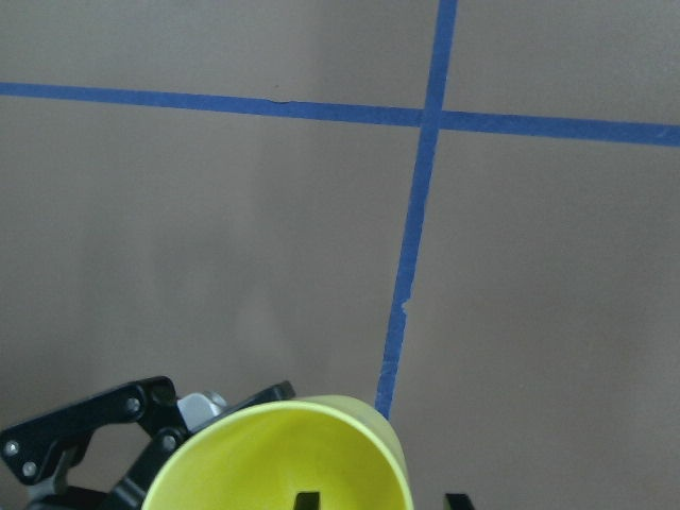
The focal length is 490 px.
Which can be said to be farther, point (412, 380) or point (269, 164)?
point (269, 164)

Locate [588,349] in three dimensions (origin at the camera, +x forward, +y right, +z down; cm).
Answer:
(24.2, 12.3, 4.7)

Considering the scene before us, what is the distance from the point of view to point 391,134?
0.278m

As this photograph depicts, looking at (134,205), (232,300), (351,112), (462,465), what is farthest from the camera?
(134,205)

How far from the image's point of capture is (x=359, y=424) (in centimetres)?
14.1

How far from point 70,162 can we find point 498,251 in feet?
1.024

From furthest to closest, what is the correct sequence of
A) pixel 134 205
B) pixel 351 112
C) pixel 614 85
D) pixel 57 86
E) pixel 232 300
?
pixel 57 86 → pixel 134 205 → pixel 232 300 → pixel 351 112 → pixel 614 85

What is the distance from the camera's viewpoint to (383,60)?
0.919ft

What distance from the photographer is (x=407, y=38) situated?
27.5cm

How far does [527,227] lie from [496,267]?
2.5 centimetres

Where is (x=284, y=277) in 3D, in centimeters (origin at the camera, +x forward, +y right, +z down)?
(30.2, -3.4, 1.5)

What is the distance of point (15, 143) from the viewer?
15.23 inches

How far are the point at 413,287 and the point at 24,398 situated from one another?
323 mm

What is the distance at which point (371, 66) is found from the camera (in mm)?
283

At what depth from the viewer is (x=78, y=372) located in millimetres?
363

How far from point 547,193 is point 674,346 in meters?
0.092

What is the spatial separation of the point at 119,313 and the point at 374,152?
21.4cm

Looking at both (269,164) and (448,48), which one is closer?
(448,48)

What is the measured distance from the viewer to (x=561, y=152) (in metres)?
0.247

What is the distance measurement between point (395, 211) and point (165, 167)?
0.165 metres

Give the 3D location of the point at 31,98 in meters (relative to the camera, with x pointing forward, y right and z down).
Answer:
(0.381, -0.241, -0.121)

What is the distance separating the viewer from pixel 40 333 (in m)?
0.377

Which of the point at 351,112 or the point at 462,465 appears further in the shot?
the point at 351,112
